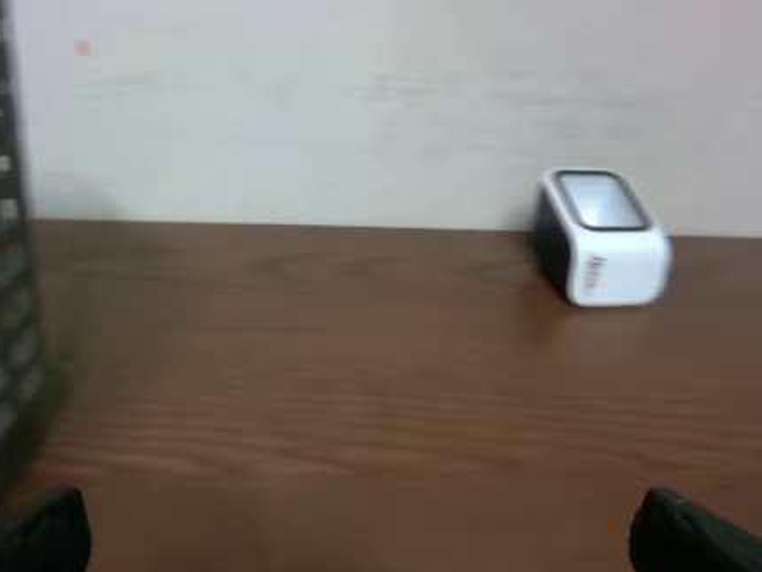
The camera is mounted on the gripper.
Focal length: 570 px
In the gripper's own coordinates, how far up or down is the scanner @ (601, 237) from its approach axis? 7 centimetres down
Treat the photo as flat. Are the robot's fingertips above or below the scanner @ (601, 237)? Below
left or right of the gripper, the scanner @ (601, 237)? Right
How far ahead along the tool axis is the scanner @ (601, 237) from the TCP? 37 centimetres
